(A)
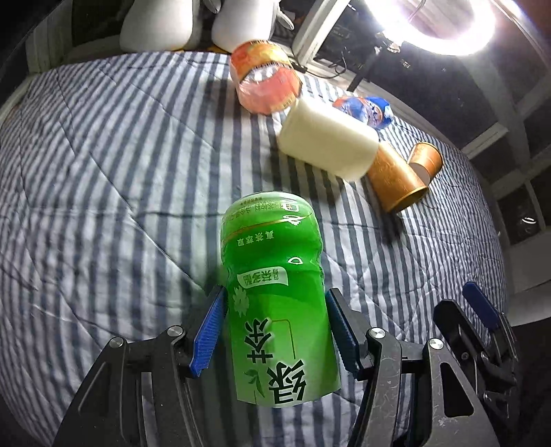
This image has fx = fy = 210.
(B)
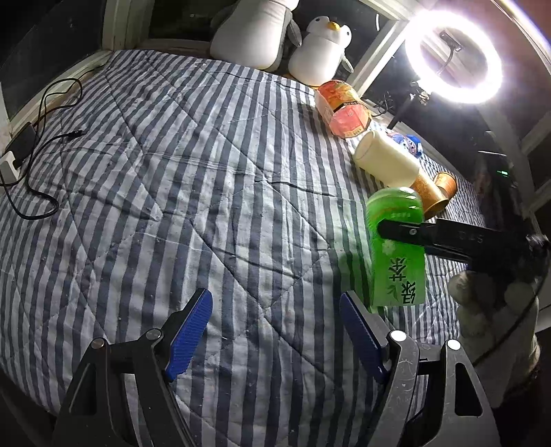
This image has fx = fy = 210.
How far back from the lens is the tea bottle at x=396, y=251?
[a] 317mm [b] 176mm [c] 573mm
[b] 176mm
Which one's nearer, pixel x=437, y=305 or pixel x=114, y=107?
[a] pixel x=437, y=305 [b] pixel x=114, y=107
[b] pixel x=114, y=107
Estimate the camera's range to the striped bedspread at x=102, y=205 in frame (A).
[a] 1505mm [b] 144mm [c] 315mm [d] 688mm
[b] 144mm
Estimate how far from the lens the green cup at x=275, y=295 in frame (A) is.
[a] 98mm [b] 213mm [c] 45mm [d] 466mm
[a] 98mm
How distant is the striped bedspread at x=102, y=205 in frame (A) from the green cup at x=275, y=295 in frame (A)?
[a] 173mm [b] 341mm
[a] 173mm
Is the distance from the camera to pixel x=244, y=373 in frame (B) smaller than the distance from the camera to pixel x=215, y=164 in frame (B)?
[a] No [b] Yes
[b] Yes
